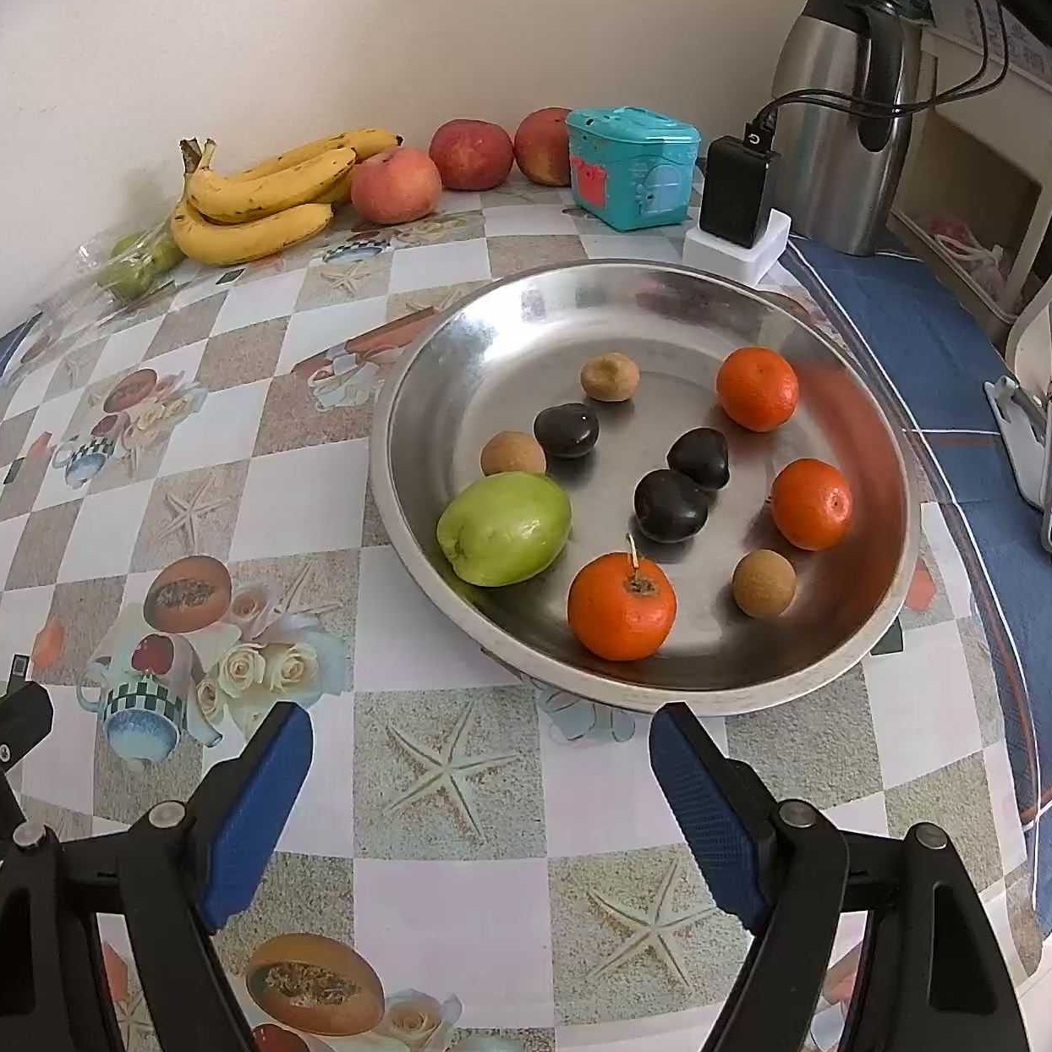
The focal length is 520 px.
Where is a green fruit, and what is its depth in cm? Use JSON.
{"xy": [505, 527], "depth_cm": 16.8}
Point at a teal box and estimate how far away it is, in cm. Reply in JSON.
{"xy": [632, 160], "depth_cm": 25.1}
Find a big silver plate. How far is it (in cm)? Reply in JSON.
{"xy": [510, 351], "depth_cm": 24.5}
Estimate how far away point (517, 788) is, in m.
0.164
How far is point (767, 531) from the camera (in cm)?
19.4
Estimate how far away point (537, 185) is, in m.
0.362
